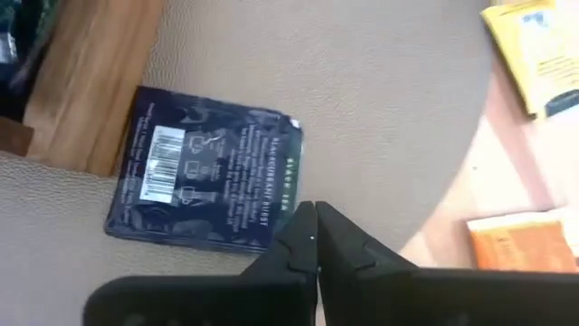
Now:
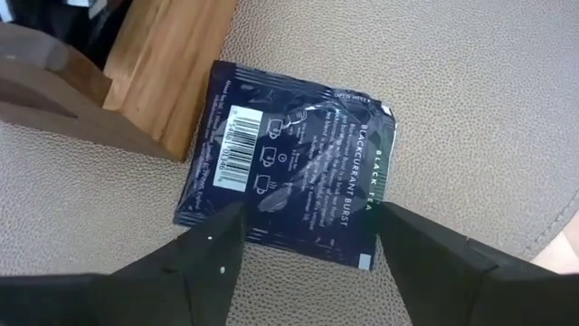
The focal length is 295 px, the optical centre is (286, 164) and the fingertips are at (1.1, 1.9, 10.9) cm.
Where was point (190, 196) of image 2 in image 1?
[119, 210]
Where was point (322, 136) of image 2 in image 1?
[239, 149]
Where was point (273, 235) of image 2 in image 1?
[200, 240]
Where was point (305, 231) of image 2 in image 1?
[229, 233]
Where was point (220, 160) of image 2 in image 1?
[146, 175]
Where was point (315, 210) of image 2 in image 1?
[237, 214]
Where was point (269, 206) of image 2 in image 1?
[195, 214]
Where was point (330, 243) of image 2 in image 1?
[252, 242]
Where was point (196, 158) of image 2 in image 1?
[123, 174]
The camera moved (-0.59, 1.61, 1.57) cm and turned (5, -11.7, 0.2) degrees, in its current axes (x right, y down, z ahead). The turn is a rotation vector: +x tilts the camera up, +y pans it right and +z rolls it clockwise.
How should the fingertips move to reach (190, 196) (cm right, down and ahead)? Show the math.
In image 1: (119, 210)
Lens distortion: small
Without the rotation = (119, 210) rotated by (-5, 11.7, -0.2) degrees = (189, 232)
Shift in y = 232 - 196 = 36 px
Pixels from centre = 232 - 164 = 68 px
Depth = (focal length * move down - pixels from centre * move ahead) / shift = (295 * 1.61 - 68 * 1.57) / 36 = (474.95 - 106.76) / 36 = 368.19 / 36 = 10.2 cm
Right of the camera = (x - centre x) * depth / focal length = (190 - 286) * 10.2 / 295 = -3.3 cm
Down from the camera = (y - centre y) * depth / focal length = (196 - 164) * 10.2 / 295 = 1.1 cm
From the fingertips = (right, down, depth) - fingertips = (-3.3, 1.1, 10.2) - (1.1, 1.9, 10.9) = (-4.4, -0.8, -0.7) cm
Between the fingers? maybe
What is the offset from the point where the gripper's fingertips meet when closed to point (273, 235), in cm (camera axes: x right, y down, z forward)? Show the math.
In image 1: (200, 240)
Lens distortion: small
Without the rotation = (200, 240) rotated by (-5, 11.7, -0.2) degrees = (261, 265)
Shift in y = 265 - 235 = 30 px
Pixels from centre = 265 - 164 = 101 px
Depth = (focal length * move down - pixels from centre * move ahead) / shift = (295 * 1.61 - 101 * 1.57) / 30 = (474.95 - 158.57) / 30 = 316.38 / 30 = 10.5 cm
Right of the camera = (x - centre x) * depth / focal length = (273 - 286) * 10.5 / 295 = -0.5 cm
Down from the camera = (y - centre y) * depth / focal length = (235 - 164) * 10.5 / 295 = 2.5 cm
From the fingertips = (right, down, depth) - fingertips = (-0.5, 2.5, 10.5) - (1.1, 1.9, 10.9) = (-1.6, 0.6, -0.4) cm
Between the fingers? yes
